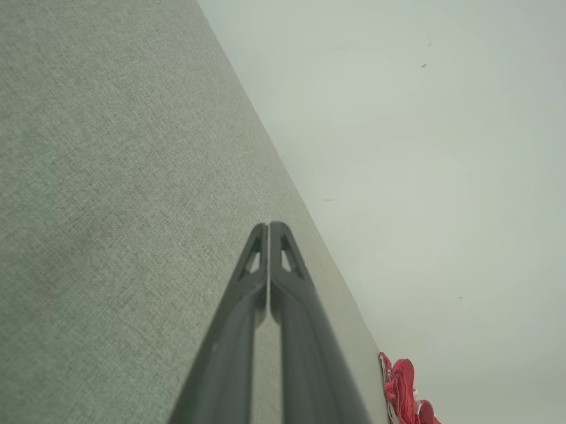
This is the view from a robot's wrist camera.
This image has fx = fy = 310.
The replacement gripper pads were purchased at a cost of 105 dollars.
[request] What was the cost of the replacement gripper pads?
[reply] 105 dollars
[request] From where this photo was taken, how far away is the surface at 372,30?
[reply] 0.518 metres
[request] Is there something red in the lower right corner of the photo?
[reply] Yes
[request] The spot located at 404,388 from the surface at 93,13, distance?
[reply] 0.703 metres
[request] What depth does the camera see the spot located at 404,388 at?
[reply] 0.579 metres
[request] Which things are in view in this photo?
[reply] In view are a grey gripper, a broad grey-green surface, a pale wall and a bundle of red material.
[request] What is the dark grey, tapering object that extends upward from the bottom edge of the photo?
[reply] A gripper
